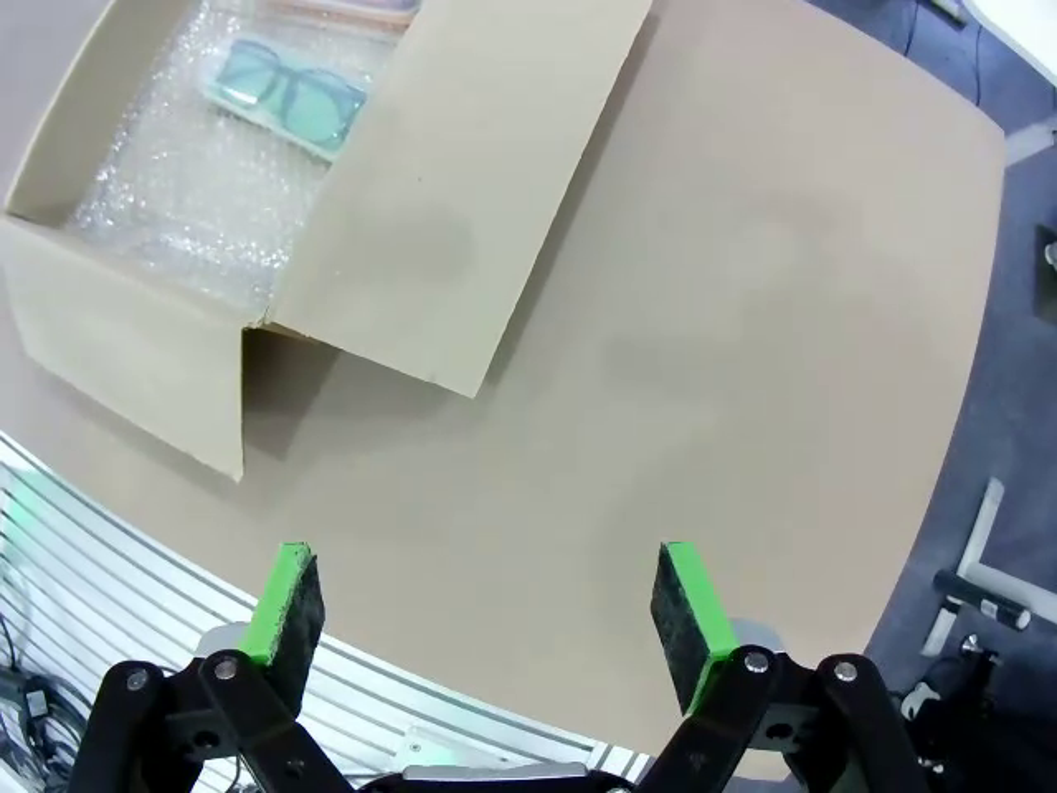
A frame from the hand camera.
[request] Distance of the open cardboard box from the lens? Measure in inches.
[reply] 12.3 in
